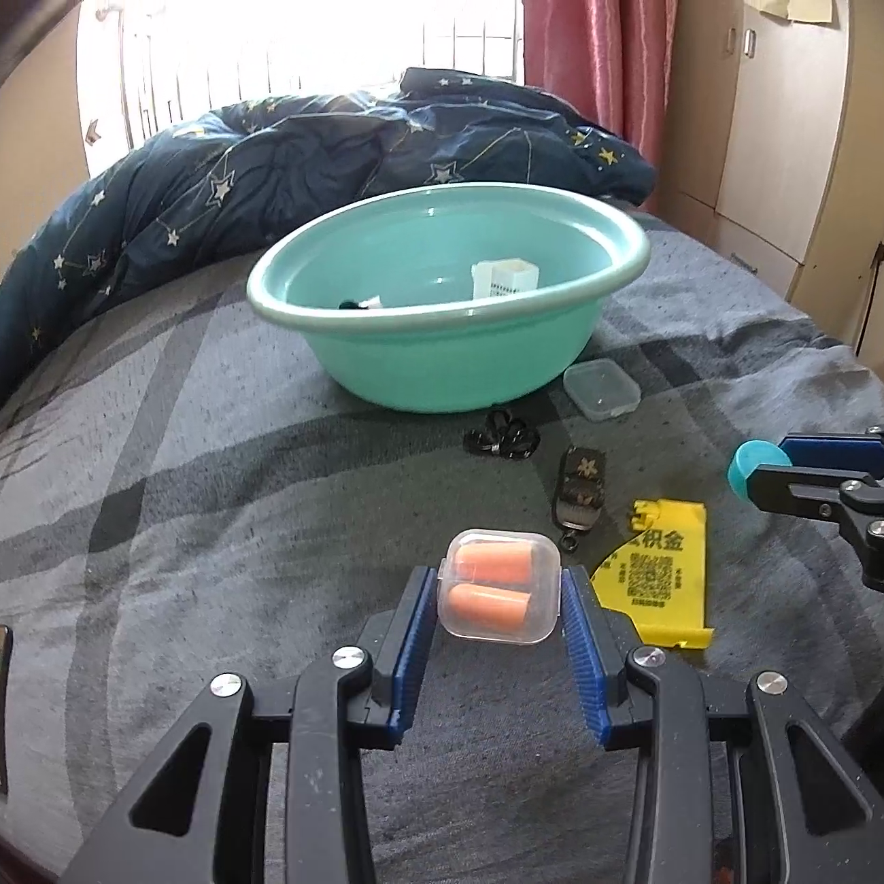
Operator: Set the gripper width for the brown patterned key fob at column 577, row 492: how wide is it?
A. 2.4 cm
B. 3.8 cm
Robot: A. 2.4 cm
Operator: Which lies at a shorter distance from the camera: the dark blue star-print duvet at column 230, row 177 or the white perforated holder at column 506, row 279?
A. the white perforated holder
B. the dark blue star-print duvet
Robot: A. the white perforated holder
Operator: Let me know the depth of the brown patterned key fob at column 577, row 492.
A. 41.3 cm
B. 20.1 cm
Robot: B. 20.1 cm
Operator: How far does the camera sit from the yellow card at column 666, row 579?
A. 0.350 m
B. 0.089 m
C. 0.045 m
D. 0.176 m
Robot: D. 0.176 m
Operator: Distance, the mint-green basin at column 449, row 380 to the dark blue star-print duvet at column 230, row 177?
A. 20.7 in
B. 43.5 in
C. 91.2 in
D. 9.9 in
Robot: A. 20.7 in
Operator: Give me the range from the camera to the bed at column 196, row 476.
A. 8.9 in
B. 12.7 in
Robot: A. 8.9 in
